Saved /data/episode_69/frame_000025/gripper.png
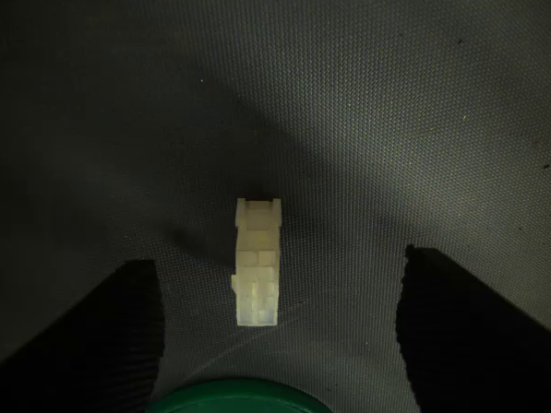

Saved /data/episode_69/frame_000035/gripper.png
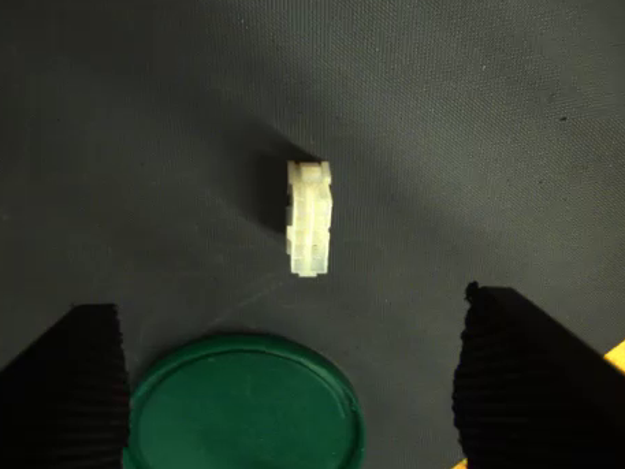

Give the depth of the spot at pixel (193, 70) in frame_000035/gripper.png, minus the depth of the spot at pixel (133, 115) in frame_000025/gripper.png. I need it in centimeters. 6.5 cm
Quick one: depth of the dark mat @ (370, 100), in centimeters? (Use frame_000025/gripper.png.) 13.0 cm
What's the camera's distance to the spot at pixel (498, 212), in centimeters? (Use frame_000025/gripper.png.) 14.4 cm
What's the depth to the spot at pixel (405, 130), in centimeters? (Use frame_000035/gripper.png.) 20.2 cm
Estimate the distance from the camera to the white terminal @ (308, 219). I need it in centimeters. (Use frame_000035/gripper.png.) 19.4 cm
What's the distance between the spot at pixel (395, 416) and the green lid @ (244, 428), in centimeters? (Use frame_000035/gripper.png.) 4.4 cm
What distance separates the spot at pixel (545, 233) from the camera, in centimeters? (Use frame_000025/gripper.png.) 14.7 cm
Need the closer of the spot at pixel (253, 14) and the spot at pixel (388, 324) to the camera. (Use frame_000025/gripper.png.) the spot at pixel (253, 14)
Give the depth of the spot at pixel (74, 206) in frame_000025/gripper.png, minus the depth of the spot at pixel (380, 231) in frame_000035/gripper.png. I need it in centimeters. -7.5 cm
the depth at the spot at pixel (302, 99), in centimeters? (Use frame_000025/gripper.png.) 12.9 cm
